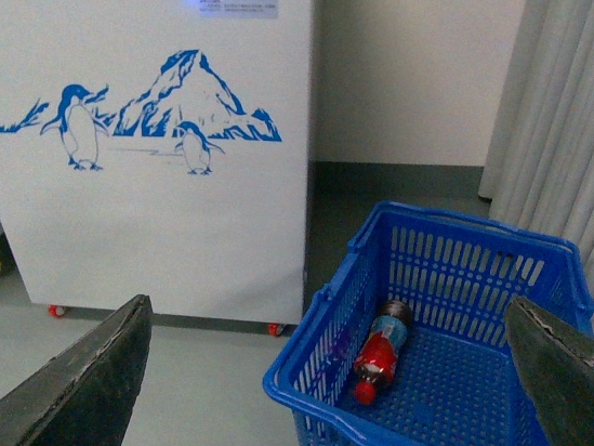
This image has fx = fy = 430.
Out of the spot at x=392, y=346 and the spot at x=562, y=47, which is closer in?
spot at x=392, y=346
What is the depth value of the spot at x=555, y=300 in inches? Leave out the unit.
24.7
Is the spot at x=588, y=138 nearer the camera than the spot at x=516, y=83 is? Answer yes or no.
yes
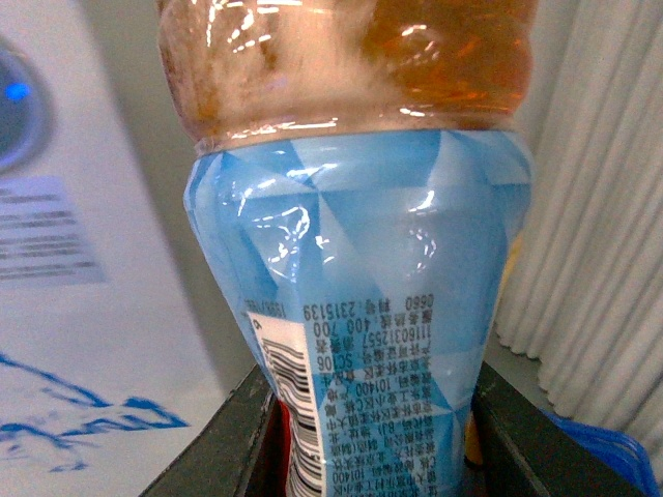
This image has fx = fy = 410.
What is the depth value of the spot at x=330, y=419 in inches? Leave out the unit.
2.5
